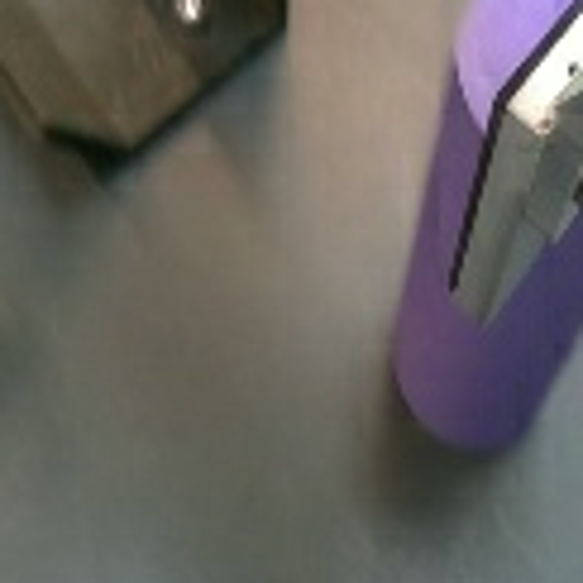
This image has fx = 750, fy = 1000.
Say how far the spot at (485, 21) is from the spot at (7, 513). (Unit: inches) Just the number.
6.5

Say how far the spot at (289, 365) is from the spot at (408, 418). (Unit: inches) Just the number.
1.5

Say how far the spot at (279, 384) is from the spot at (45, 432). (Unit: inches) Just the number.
2.9

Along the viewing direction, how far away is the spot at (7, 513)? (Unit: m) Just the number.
0.218

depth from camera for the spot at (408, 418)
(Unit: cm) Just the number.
23.2

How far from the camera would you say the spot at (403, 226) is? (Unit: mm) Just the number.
258

